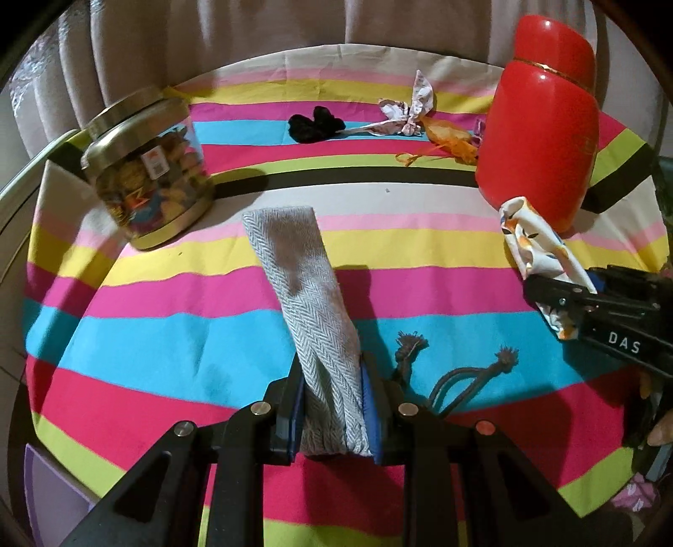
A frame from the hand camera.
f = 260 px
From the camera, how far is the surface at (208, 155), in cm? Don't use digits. Thirty-five centimetres.
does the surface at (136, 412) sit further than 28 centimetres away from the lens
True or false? False.
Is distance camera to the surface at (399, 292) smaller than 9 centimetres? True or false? False.
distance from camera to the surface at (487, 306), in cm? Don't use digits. Sixteen centimetres.
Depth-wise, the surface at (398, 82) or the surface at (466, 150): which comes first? The surface at (466, 150).
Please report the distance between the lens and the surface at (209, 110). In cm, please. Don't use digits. Thirty-six centimetres.
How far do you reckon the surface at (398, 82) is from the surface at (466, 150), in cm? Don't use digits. Twenty-one centimetres.
